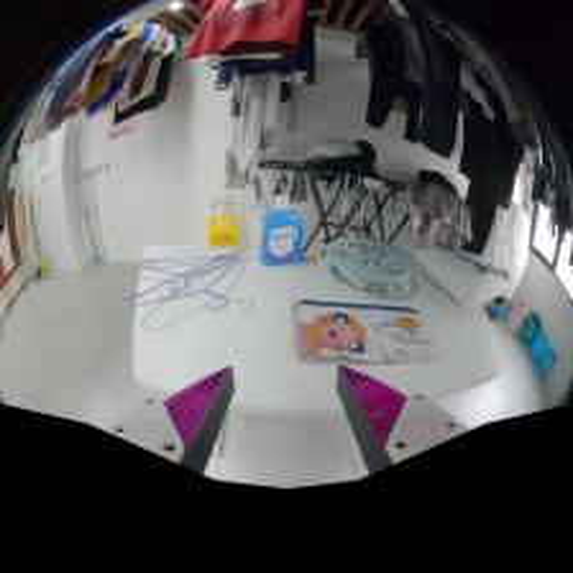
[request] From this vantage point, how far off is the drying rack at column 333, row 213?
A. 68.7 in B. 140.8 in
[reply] A
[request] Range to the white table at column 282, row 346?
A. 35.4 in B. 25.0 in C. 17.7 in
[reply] C
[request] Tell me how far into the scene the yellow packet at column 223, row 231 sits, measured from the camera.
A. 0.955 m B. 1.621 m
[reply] B
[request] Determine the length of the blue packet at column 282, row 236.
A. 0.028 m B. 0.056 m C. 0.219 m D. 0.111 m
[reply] C
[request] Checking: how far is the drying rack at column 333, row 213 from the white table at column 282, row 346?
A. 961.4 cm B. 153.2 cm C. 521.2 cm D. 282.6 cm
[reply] B
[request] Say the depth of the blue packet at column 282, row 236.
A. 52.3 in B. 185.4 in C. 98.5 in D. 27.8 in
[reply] D
